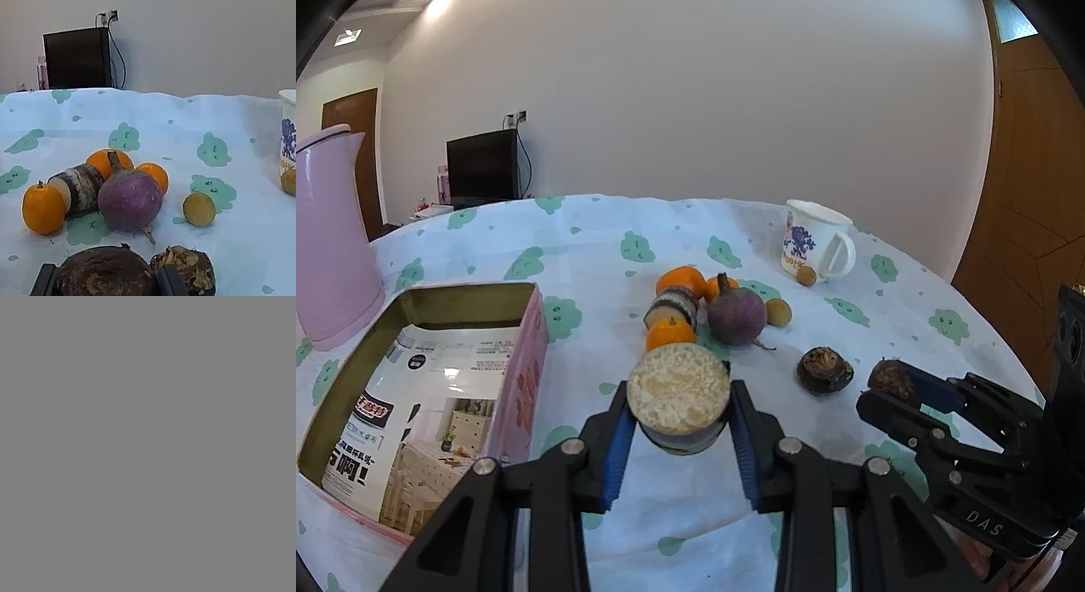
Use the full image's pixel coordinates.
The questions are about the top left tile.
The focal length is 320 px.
Question: How broad is the longan at (x=198, y=208)?
[1] 0.045 m [2] 0.073 m [3] 0.018 m [4] 0.029 m
Answer: 4

Question: Please report the distance between the lens and the purple root at (x=130, y=200).
[1] 0.056 m [2] 0.231 m [3] 0.113 m
Answer: 2

Question: Say how far the longan at (x=198, y=208) is from the purple root at (x=130, y=200).
[1] 0.087 m [2] 0.059 m [3] 0.187 m [4] 0.127 m
Answer: 2

